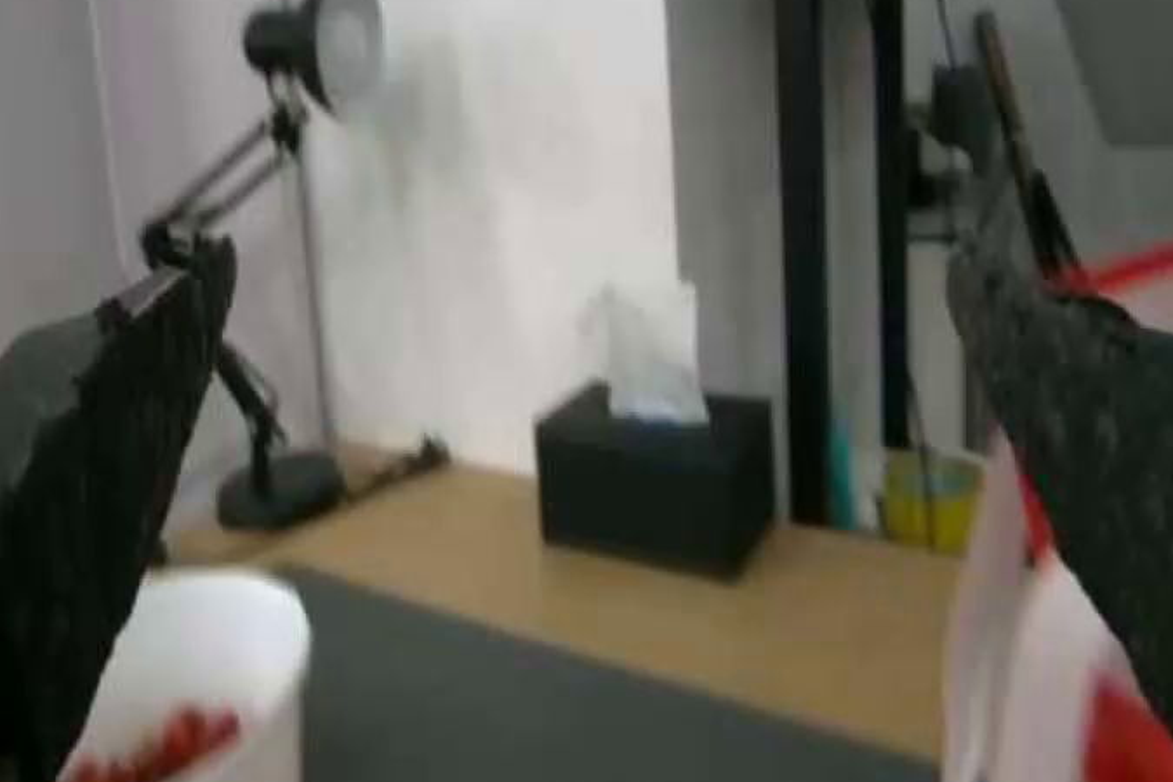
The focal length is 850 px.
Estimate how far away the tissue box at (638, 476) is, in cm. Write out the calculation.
Actual size ≈ 22.2 cm
Edge pixels: (537, 466), (772, 491)
Size in the image = sqrt((772 - 537)^2 + (491 - 466)^2) = 236 px
Distance = focal length * actual size / size in the image = 850 * 22.2 / 236 = 80.0 cm
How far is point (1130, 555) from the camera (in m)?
0.09
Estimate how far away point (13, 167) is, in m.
1.12
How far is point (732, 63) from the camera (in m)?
0.93
